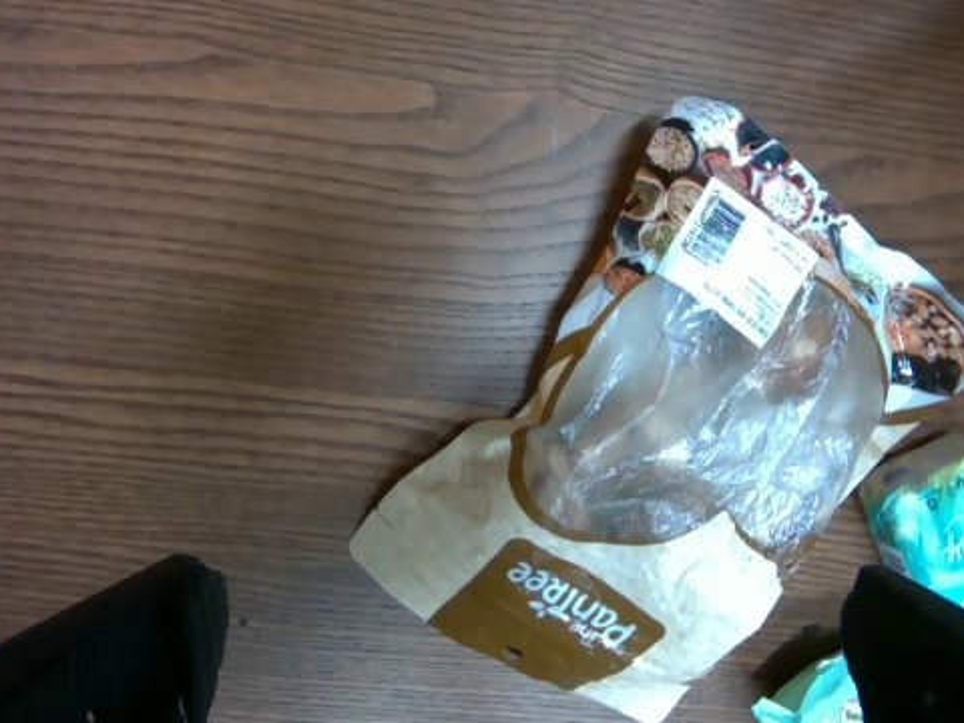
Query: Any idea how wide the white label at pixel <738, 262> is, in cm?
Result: 4.3 centimetres.
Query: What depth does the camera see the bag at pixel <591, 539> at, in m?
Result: 0.221 metres.
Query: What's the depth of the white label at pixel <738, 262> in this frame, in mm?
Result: 216 millimetres.
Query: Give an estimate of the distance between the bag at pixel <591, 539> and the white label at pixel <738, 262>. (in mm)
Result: 105 millimetres.
